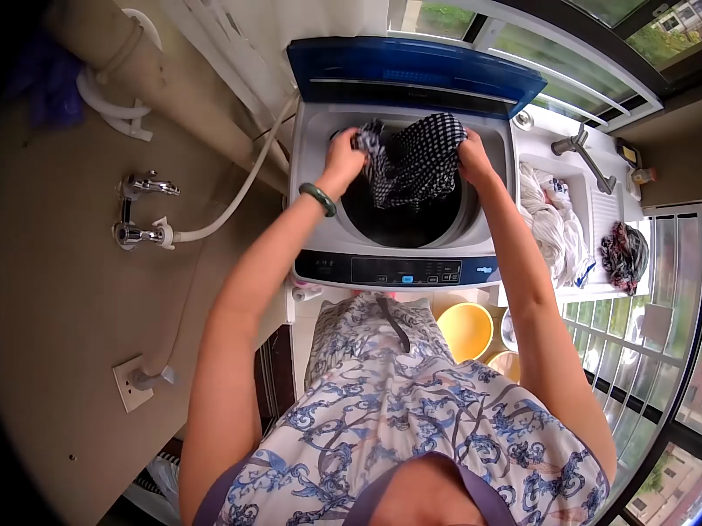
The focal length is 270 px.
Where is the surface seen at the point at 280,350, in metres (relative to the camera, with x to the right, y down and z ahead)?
(-0.413, 0.505, 1.479)

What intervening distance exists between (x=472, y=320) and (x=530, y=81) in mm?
1163

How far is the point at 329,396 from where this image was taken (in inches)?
11.15

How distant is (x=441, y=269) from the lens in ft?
1.896

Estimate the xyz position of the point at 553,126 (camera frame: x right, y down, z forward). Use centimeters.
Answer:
(66.8, -46.2, 63.1)

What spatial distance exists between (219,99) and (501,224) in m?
0.620

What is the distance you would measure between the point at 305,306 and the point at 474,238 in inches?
44.71

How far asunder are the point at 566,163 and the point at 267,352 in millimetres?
1738

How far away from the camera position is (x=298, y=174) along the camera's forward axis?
1.862 feet

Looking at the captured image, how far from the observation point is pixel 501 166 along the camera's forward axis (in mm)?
554

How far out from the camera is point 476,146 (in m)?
0.391

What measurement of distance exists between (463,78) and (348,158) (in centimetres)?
32.8

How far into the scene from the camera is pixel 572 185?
0.723 m

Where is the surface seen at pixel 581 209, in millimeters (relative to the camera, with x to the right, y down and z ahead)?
(814, -187, 689)

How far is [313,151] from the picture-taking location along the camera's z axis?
555 millimetres

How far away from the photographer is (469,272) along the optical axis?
58.2cm

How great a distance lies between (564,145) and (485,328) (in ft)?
3.324

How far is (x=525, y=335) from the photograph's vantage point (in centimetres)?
30.1
